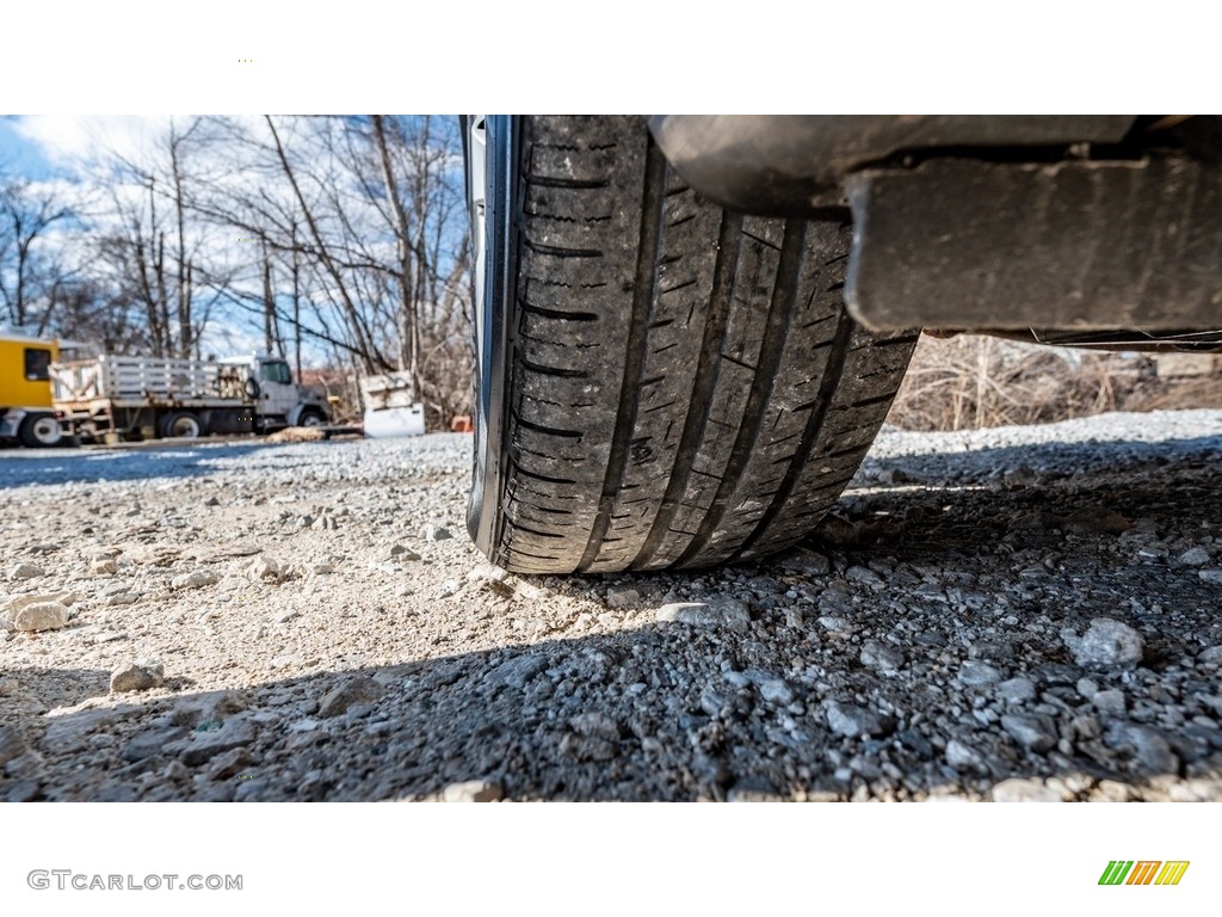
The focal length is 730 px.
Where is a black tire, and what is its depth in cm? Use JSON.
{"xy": [655, 362], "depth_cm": 39.7}
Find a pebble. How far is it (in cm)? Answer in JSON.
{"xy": [708, 614], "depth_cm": 45.6}
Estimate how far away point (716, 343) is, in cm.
39.8
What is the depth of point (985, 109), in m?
0.250
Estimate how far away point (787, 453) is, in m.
0.448
